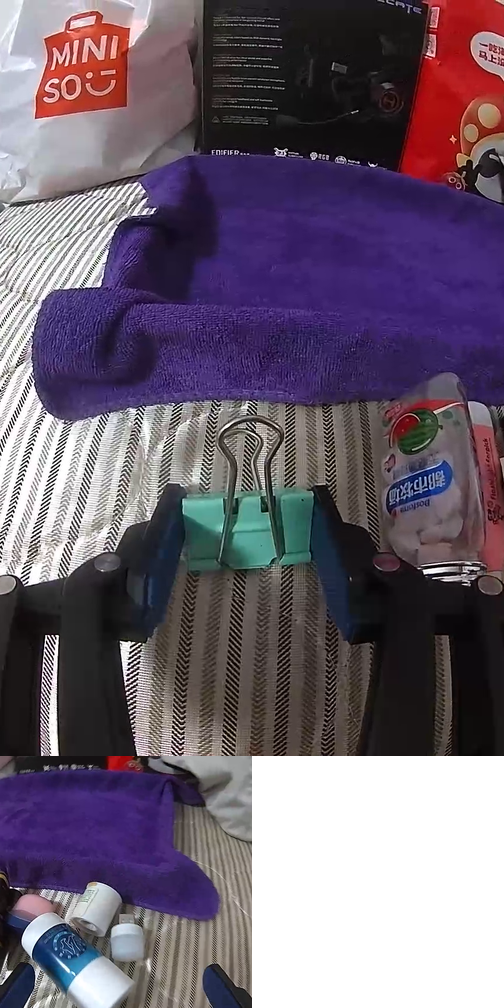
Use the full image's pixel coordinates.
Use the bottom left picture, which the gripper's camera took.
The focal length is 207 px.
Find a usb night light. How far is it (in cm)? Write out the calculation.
Location: (127, 941)
Edge pixels: (110, 938), (144, 938)
Size in the image = 144 − 110 = 34 px
Real size ≈ 2.4 cm
Distance from the camera = focal length × real size ÷ size in the image = 207 × 2.4 ÷ 34 = 14.6 cm
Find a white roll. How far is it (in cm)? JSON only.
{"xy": [97, 908], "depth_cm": 14.3}
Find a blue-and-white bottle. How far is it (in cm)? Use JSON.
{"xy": [77, 963], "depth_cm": 11.1}
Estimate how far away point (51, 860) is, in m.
0.154
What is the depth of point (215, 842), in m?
0.229
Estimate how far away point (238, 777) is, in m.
0.172
